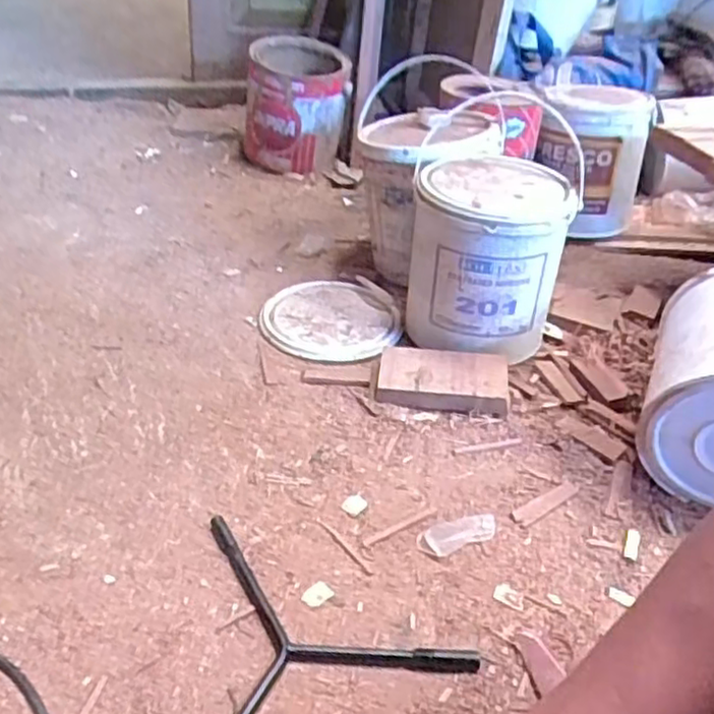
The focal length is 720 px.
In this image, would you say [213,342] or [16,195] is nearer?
[213,342]

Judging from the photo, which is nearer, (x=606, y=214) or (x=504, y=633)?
(x=504, y=633)

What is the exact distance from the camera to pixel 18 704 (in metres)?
0.504

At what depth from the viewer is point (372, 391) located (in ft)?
2.679

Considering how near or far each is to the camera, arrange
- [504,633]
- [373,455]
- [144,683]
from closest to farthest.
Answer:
[144,683] → [504,633] → [373,455]

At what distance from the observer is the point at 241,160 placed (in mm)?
1424

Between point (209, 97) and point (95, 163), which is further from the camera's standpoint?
point (209, 97)

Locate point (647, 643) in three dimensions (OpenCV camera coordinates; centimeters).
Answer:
(13.0, 12.8, 32.4)

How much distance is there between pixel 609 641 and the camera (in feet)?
1.103

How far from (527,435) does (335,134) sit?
2.629 feet

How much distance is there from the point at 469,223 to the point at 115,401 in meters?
0.430

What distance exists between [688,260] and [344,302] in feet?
2.028

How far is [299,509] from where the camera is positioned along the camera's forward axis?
2.212ft

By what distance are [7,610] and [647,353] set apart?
744 millimetres

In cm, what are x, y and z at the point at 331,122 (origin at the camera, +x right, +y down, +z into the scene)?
(-4.8, -43.6, 134.1)

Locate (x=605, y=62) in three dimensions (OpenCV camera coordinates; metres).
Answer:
(0.461, -0.546, 1.339)

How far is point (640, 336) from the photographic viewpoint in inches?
36.38

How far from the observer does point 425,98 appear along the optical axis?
1622mm

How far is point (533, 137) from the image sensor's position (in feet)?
3.649

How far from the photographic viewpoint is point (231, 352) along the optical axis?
34.58 inches

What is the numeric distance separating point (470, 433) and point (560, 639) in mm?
251

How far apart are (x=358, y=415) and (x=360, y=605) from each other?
246 mm

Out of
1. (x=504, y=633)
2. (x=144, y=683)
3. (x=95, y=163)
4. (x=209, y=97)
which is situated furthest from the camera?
(x=209, y=97)
